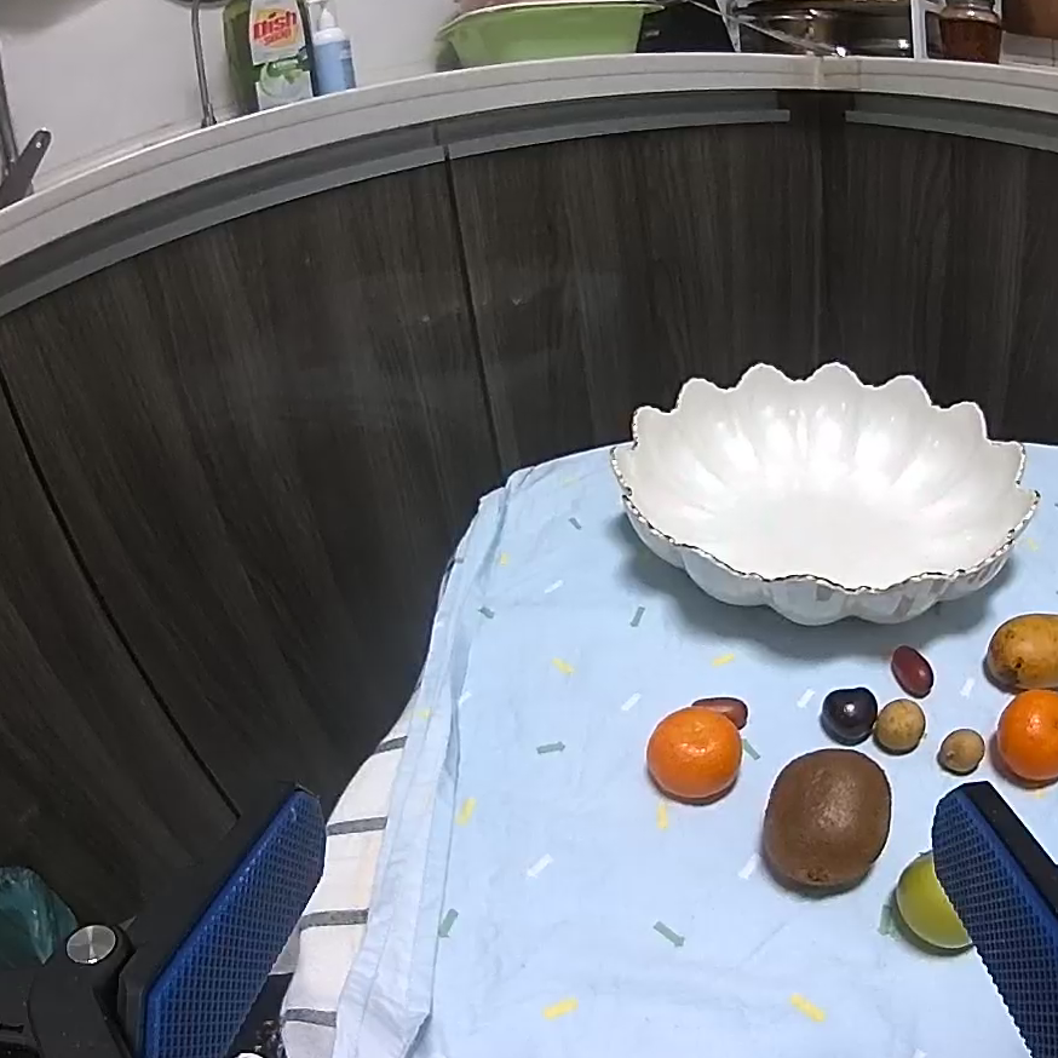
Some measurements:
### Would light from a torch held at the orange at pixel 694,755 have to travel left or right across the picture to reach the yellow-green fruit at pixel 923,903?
right

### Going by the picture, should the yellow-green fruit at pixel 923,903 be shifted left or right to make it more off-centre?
right

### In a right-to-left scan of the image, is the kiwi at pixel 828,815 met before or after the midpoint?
before

